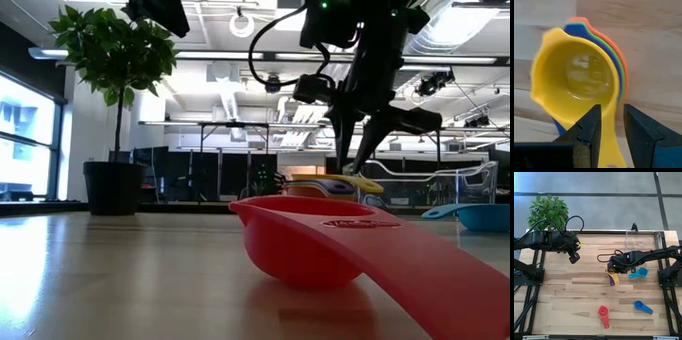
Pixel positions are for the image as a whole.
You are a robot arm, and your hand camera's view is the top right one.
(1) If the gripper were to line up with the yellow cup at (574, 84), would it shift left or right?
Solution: Left.
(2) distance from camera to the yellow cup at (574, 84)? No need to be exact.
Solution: ~7 inches.
